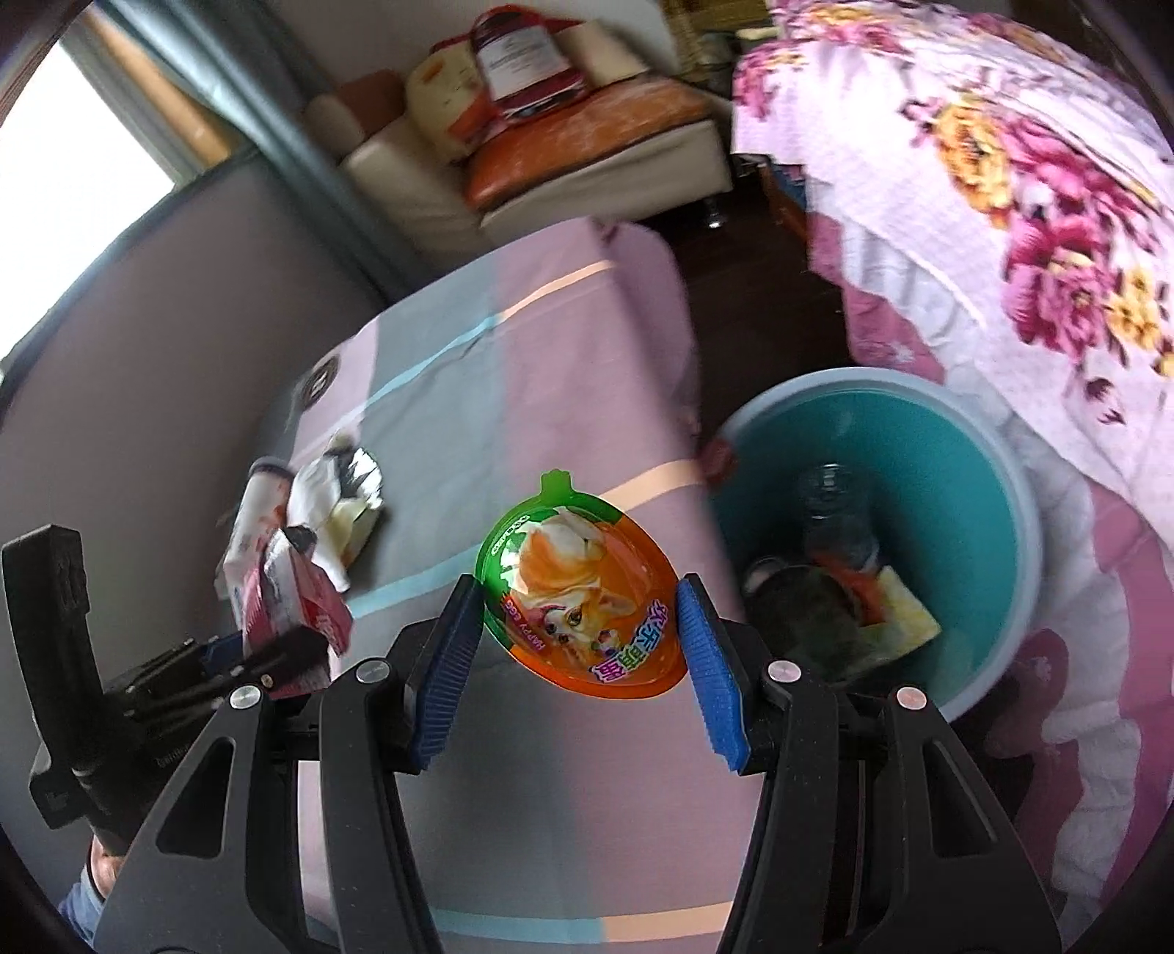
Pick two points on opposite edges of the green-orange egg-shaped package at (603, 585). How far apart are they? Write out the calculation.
Real size: about 5.0 cm
Edges: (524, 668), (651, 537)
Size in the image = sqrt((651 - 524)^2 + (668 - 537)^2) = 182 px
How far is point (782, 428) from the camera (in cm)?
29.4
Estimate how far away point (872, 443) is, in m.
0.292
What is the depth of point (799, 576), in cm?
31.7
